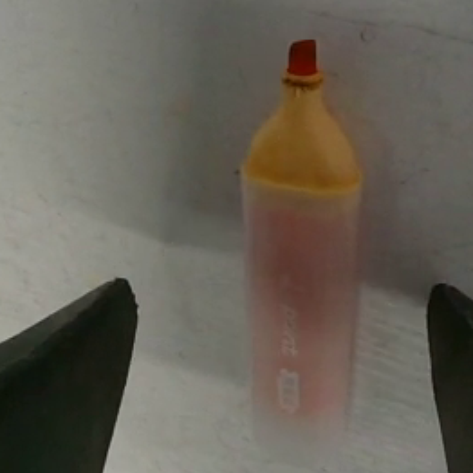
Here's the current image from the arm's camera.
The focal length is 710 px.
Side to side, the width of the pink highlighter at (302, 172) is about 2 cm.
